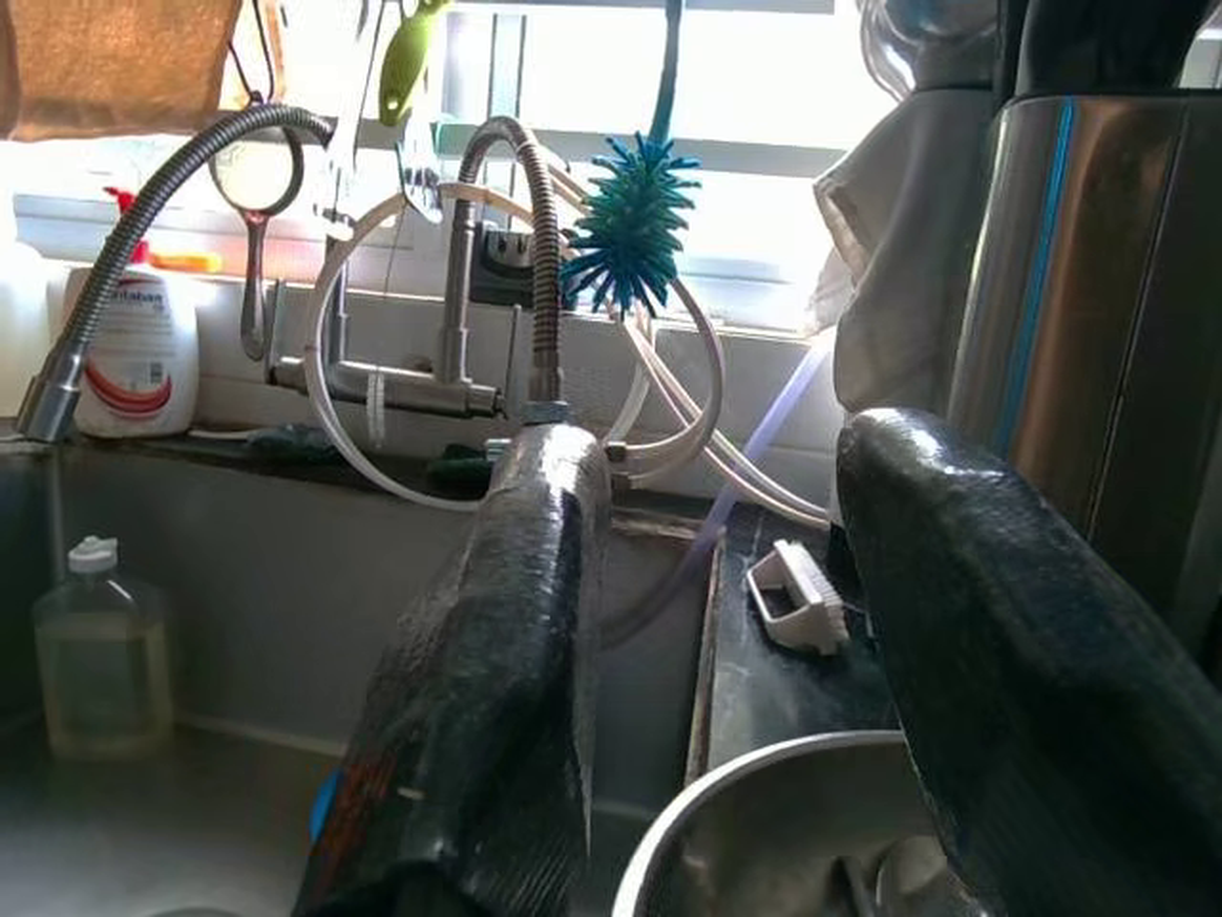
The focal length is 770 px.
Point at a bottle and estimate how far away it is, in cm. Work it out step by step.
Pixel: (104, 673)
Edge pixels: (89, 537), (114, 757)
Size in the image = √((114 − 89)² + (757 − 537)²) = 221 px
Actual size ≈ 16.5 cm
Distance = focal length × actual size / size in the image = 770 × 16.5 / 221 = 57.5 cm
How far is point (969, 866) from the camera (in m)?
0.068
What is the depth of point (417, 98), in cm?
49.0
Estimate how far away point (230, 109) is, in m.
0.591
